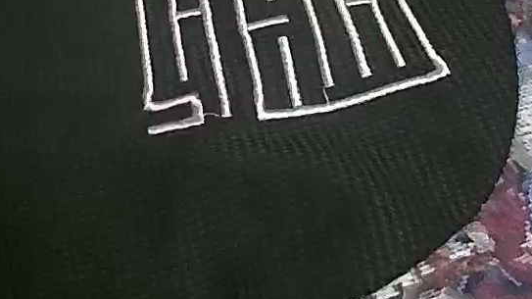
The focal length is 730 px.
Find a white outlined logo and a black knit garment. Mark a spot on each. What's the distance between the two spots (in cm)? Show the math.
White outlined logo: at (340, 41), depth ≈ 19.7 cm
Black knit garment: at (101, 45), depth ≈ 20.2 cm
Difference across the image ≈ 6.8 cm
Depth difference = 20.2 - 19.7 = 0.5 cm
Total distance = √(difference across the image² + depth difference²) = √(6.8² + 0.5²) = 6.8 cm
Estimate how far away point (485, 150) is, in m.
0.177
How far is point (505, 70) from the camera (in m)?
0.188
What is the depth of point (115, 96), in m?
0.193
